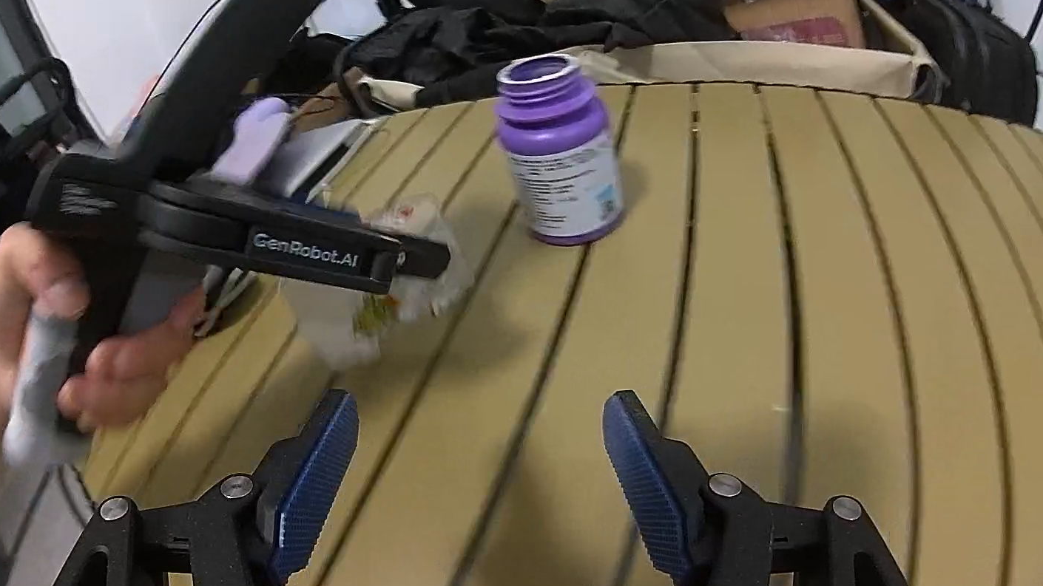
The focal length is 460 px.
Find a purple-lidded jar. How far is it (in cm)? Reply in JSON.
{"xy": [551, 112], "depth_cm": 21.3}
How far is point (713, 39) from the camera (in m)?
0.361
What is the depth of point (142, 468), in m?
0.249
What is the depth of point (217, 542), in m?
0.056
